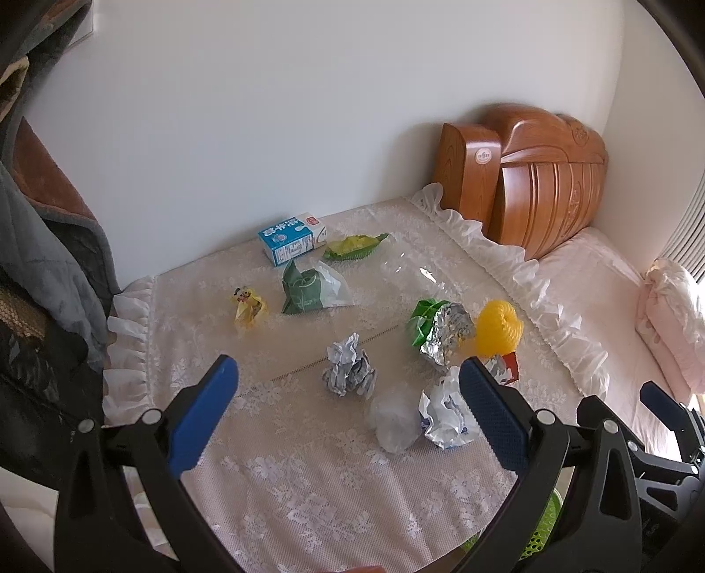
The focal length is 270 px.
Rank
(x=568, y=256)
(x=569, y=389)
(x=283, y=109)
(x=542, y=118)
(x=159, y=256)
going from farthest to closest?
(x=568, y=256) > (x=542, y=118) > (x=159, y=256) > (x=283, y=109) > (x=569, y=389)

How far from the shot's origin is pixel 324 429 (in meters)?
0.278

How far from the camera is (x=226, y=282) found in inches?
16.69

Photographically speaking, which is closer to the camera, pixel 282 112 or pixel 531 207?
pixel 282 112

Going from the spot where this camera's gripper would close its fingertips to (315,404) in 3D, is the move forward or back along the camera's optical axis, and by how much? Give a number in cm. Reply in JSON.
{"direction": "forward", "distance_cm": 16.7}

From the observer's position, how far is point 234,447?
0.257 m

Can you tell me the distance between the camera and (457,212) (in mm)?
538

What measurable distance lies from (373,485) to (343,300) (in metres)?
0.253

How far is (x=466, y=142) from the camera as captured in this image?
17.38 inches

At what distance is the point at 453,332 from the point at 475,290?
11.8 centimetres

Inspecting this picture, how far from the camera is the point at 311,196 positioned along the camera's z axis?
0.502m

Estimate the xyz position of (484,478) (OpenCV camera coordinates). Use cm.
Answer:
(15.8, 22.2, 22.8)

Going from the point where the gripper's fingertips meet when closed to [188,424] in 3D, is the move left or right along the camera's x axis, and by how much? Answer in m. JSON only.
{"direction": "left", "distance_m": 0.050}

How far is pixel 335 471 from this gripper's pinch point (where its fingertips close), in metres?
0.202

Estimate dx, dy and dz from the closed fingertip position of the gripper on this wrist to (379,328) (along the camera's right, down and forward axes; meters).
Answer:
(0.044, 0.021, 0.236)

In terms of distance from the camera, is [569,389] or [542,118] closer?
[569,389]

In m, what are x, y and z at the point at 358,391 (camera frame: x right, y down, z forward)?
(0.011, 0.116, 0.290)

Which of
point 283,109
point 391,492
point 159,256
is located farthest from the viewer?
point 159,256

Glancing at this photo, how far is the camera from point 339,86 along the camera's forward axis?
371 millimetres

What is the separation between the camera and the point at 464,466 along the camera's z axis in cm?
24.3

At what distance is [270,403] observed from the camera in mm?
295

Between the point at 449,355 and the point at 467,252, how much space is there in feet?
0.730

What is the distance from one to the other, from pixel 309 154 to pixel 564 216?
977 mm

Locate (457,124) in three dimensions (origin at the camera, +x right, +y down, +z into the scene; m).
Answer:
(0.229, -0.340, 0.459)

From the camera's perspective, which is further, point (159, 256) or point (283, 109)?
point (159, 256)

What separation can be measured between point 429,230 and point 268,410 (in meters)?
0.428

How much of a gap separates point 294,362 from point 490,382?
0.280 meters
